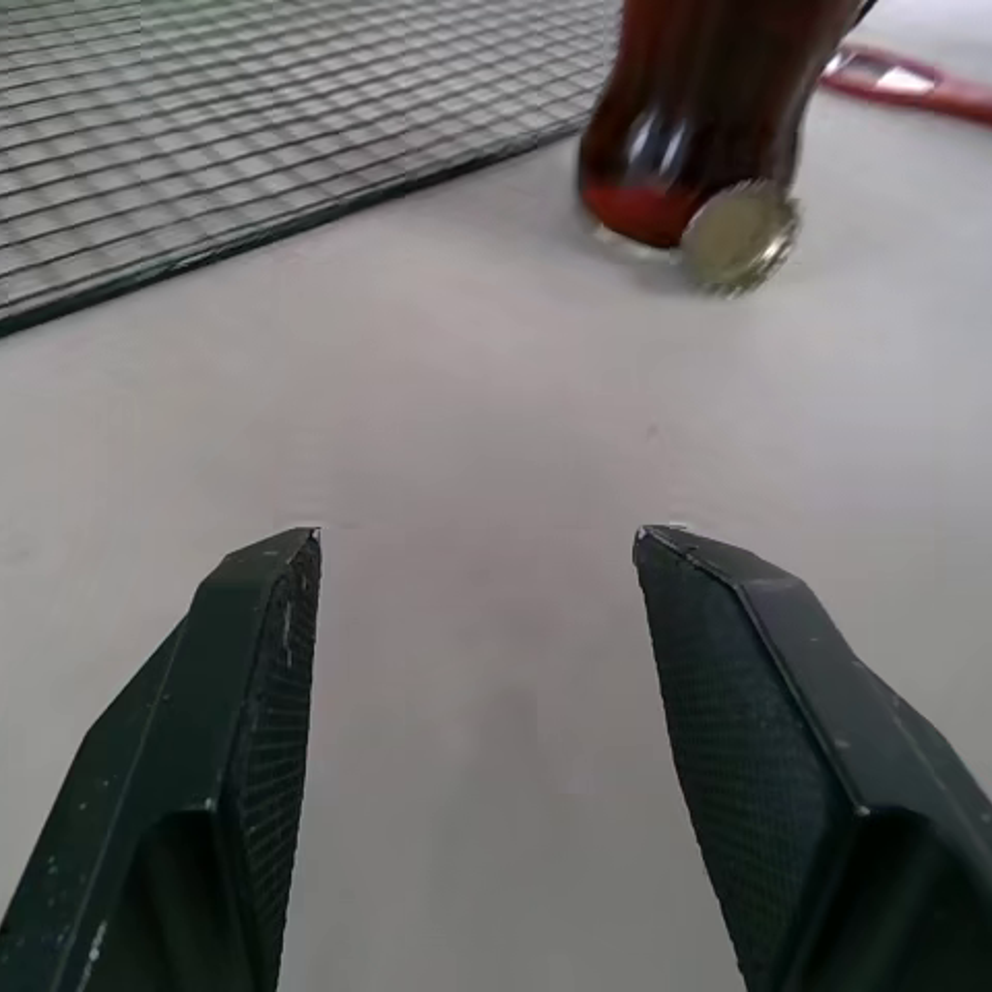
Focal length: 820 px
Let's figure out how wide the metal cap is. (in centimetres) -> For the metal cap, the width is 2.9cm.
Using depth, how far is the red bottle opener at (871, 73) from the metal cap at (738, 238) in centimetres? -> The estimated distance from the metal cap at (738, 238) to the red bottle opener at (871, 73) is 16.1cm.
